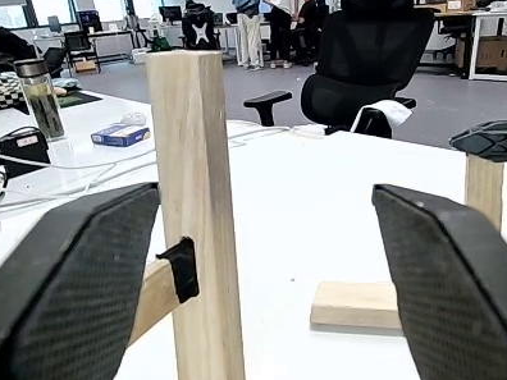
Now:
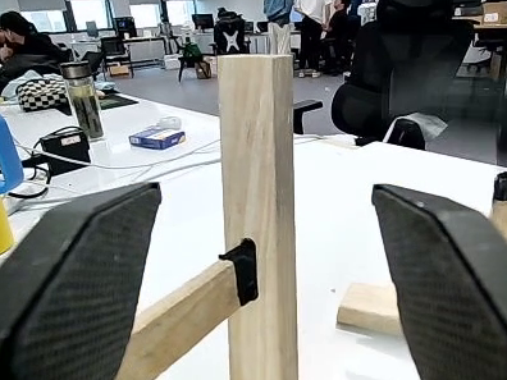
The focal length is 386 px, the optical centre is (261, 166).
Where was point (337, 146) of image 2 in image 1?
[304, 137]
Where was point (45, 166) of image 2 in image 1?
[1, 169]
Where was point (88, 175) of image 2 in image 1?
[49, 176]
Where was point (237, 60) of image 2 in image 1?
[165, 59]
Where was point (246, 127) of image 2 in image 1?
[177, 124]
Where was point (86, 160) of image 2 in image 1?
[45, 161]
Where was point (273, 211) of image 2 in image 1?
[208, 208]
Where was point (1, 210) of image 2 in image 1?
out of view
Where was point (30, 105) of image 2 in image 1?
out of view
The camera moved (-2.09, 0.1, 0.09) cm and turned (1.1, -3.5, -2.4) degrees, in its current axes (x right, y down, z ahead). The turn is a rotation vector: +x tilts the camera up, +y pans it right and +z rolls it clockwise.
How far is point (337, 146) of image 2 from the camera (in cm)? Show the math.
Match in image 1: (304, 137)
Lens distortion: small
Without the rotation = (304, 137) rotated by (-1.1, 3.5, 2.4) degrees = (329, 147)
Parallax in x = 329 − 337 = -8 px, too small to triangulate
Depth ≈ 76.2 cm
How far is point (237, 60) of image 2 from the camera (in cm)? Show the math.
Match in image 1: (165, 59)
Lens distortion: small
Without the rotation = (165, 59) rotated by (-1.1, 3.5, 2.4) degrees = (194, 65)
Parallax in x = 194 − 237 = -43 px
Pixels from centre = 194 − 261 = -67 px
Depth = (focal length × move right − pixels from centre × move ahead) ÷ parallax = (386 × (-2.09) − (-67) × 0.09) ÷ (-43) = (-806.74 − (-6.03)) ÷ (-43) = -800.71 ÷ (-43) = 18.6 cm
